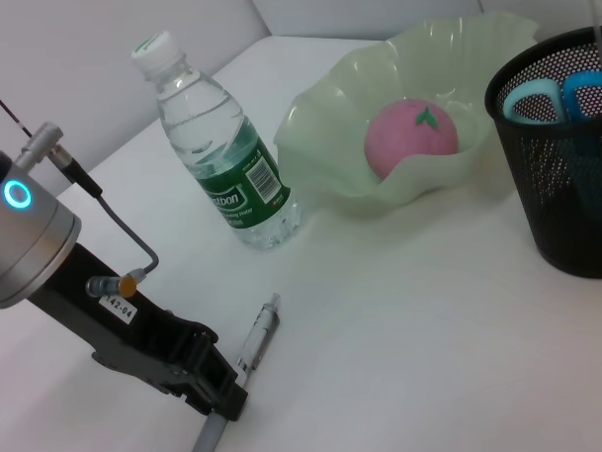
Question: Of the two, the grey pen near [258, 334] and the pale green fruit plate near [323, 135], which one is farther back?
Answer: the pale green fruit plate

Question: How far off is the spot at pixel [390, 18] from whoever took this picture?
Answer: about 654 millimeters

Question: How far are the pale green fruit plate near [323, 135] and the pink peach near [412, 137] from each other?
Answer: about 118 millimeters

